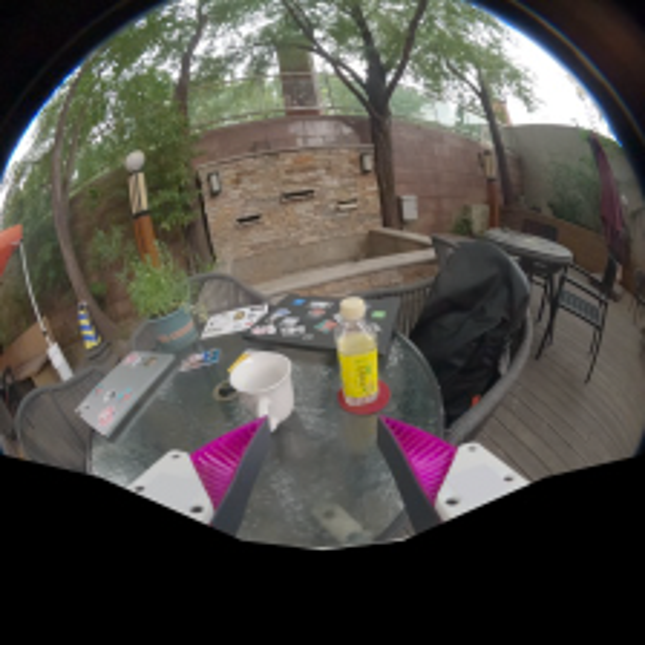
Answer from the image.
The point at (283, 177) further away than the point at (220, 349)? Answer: Yes
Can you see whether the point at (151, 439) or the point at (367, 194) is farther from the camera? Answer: point at (367, 194)
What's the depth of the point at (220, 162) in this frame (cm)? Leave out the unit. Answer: 274
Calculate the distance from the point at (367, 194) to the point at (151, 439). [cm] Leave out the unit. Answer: 410
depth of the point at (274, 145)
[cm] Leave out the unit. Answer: 289
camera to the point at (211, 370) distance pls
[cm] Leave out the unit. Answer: 65
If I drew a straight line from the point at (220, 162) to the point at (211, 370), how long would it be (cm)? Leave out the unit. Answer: 331
